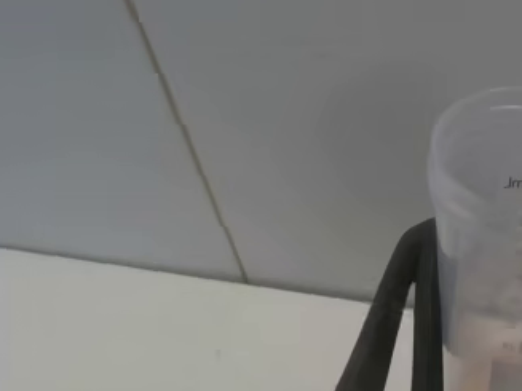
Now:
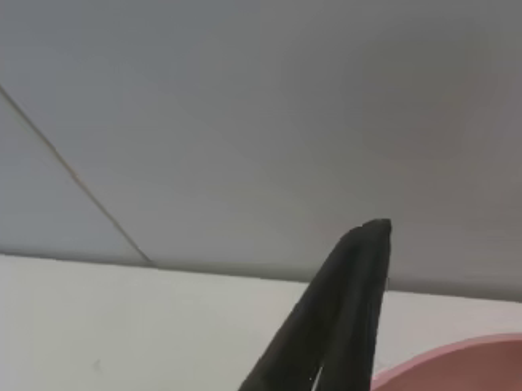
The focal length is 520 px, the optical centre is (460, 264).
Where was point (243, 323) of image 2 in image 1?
[321, 327]
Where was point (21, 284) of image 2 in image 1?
[148, 288]
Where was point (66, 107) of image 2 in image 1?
[235, 173]
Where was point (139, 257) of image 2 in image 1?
[239, 273]
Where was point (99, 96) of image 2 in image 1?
[263, 169]
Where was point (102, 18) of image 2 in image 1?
[287, 128]
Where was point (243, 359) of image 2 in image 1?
[323, 353]
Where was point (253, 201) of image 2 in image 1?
[344, 241]
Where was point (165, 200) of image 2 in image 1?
[279, 235]
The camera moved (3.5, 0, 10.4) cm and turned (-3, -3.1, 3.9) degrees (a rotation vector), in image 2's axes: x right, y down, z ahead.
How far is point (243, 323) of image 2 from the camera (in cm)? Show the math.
Same point in image 1: (321, 327)
Lens distortion: small
With the camera's turn undone = (321, 327) rotated by (3, 3.1, -3.9) degrees = (355, 307)
Disparity in x = 355 - 243 = 112 px
Pixels from centre = 355 - 460 = -105 px
Depth = (focal length · move right - pixels from centre · move ahead) / disparity = (520 · 3.5 - (-105) · 10.4) / 112 = (1820 - (-1092)) / 112 = 2912 / 112 = 26.0 cm
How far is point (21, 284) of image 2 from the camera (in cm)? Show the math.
Same point in image 1: (148, 288)
Lens distortion: too large to triangulate
Depth ≈ 27.7 cm
